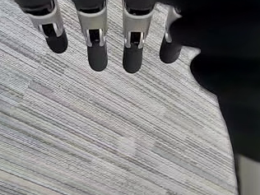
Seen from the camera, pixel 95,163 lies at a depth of 58.0 cm.
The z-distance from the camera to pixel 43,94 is 54.3 cm.
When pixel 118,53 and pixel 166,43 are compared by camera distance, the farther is pixel 118,53.
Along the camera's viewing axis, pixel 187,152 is 70.4 cm out.
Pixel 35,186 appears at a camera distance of 51.4 cm.
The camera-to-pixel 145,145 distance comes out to 64.6 cm.
